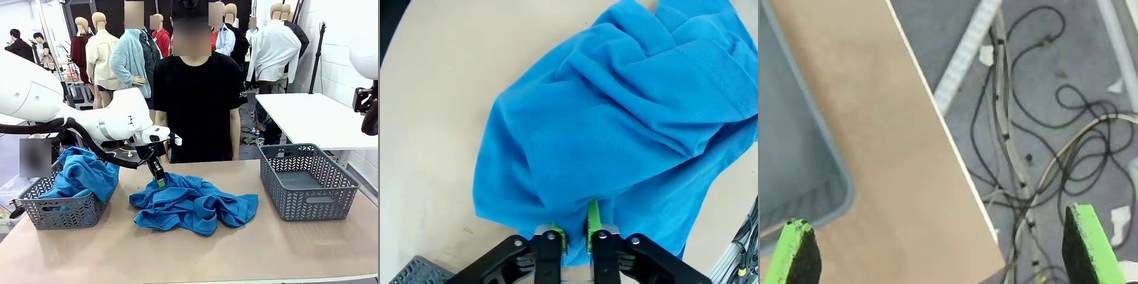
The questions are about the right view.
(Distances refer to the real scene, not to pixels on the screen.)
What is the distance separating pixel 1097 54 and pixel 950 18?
0.569 m

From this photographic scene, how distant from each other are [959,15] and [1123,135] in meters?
0.767

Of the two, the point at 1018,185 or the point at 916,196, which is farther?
the point at 1018,185

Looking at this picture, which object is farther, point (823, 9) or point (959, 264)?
point (959, 264)

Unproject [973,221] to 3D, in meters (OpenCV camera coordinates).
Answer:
(0.028, 0.090, 0.486)

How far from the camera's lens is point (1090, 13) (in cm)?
150.5

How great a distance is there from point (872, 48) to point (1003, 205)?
1109mm

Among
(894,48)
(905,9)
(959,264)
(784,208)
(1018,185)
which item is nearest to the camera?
(784,208)

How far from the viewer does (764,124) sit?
41.6 cm

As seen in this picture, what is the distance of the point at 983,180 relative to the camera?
4.760 ft

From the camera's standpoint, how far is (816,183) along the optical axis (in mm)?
432

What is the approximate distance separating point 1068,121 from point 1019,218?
38.6cm

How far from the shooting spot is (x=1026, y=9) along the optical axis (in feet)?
4.716

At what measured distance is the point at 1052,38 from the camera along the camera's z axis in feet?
4.831

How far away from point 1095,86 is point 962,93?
508 millimetres

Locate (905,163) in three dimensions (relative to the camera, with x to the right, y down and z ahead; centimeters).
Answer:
(-4.6, 2.4, 46.0)

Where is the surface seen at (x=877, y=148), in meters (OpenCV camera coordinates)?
(-0.075, 0.007, 0.452)

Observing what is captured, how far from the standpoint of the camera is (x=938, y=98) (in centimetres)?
136.0

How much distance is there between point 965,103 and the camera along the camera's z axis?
141.5 cm

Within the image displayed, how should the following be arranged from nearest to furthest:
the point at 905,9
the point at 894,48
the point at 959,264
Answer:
the point at 894,48 → the point at 959,264 → the point at 905,9

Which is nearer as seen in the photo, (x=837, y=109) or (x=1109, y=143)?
(x=837, y=109)

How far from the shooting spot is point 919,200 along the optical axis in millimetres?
469

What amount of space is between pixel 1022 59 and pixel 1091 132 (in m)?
0.376
